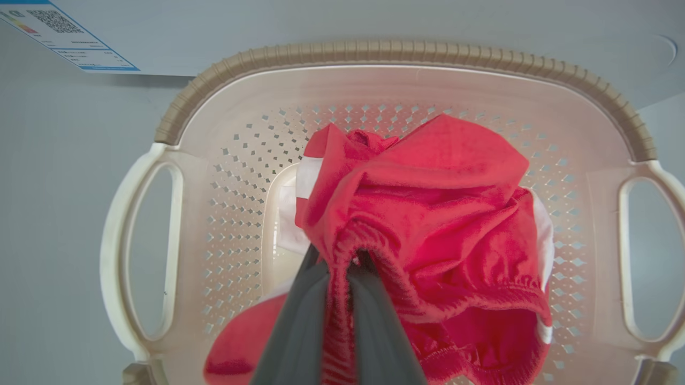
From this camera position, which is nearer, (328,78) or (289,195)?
(328,78)

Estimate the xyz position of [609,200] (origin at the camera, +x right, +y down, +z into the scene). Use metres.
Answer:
(0.166, -0.004, 0.157)

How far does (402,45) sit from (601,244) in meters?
0.18

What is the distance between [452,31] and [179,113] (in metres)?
0.17

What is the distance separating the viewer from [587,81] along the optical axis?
0.14m

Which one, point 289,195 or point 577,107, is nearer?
point 577,107

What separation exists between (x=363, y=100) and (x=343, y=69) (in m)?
0.03

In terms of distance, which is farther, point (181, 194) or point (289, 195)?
point (289, 195)

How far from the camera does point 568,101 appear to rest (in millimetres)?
147

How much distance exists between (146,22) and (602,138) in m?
0.30

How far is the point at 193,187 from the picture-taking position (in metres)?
0.15

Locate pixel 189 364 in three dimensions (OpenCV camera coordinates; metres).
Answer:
(-0.084, 0.086, 0.139)

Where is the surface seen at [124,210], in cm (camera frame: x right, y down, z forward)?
(-9.7, 0.2, 11.3)

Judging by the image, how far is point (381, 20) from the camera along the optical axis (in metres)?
0.18

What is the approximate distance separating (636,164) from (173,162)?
25.9 cm

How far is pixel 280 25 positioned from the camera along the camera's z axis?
0.19m

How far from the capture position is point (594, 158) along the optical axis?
15.8cm

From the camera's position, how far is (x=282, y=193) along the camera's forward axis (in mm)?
239

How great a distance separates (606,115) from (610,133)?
0.01 m

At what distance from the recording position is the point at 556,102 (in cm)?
15.0

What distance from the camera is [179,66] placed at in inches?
8.67
